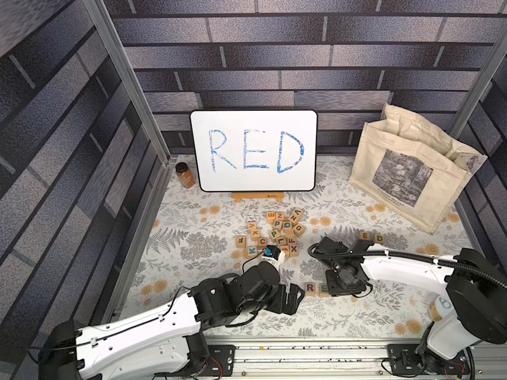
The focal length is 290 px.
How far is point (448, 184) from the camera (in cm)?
84.7
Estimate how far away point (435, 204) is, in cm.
91.8
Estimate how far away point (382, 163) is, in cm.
98.1
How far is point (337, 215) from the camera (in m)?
1.05
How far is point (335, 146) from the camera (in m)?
1.25
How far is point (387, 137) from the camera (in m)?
0.90
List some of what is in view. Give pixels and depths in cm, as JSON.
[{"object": "wooden board stand", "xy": [279, 196], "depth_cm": 105.8}, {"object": "white dry-erase board", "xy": [238, 150], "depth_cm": 98.4}]
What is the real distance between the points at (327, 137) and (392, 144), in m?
0.36
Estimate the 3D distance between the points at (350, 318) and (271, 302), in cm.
29.8
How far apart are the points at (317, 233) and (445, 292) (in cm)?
57.0
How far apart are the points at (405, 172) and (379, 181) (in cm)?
9.7
